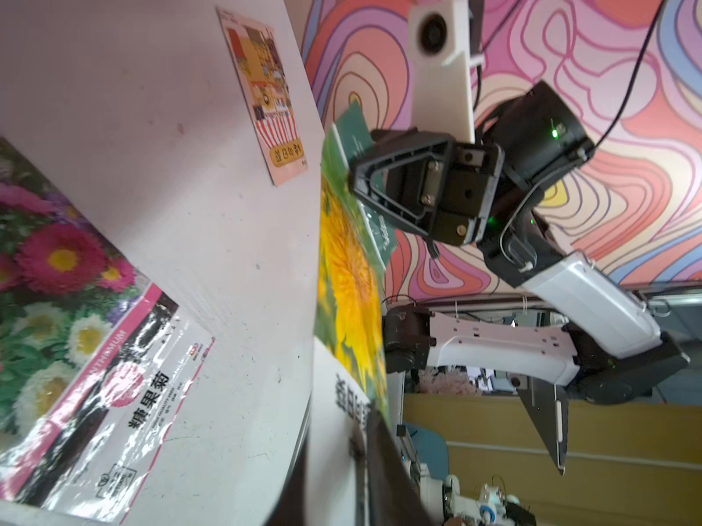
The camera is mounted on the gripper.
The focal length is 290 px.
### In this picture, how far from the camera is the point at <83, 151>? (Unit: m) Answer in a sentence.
The point at <83, 151> sits 0.165 metres from the camera.

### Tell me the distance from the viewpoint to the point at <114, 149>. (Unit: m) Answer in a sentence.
The camera is separated from the point at <114, 149> by 0.181 metres.

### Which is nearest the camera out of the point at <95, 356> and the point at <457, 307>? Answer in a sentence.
Weighing the point at <95, 356> against the point at <457, 307> for camera distance, the nearer is the point at <95, 356>.

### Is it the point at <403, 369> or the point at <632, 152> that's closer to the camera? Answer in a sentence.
Of the two, the point at <403, 369> and the point at <632, 152>, the one nearest the camera is the point at <403, 369>.

